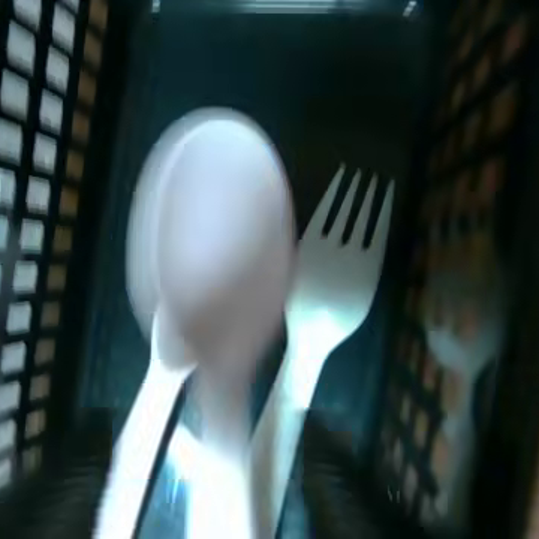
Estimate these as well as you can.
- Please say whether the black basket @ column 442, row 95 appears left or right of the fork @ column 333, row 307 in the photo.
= right
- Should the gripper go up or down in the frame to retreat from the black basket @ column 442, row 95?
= down
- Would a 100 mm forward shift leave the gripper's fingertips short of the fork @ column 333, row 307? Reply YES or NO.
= NO
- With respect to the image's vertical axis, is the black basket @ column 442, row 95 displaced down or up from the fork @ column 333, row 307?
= up
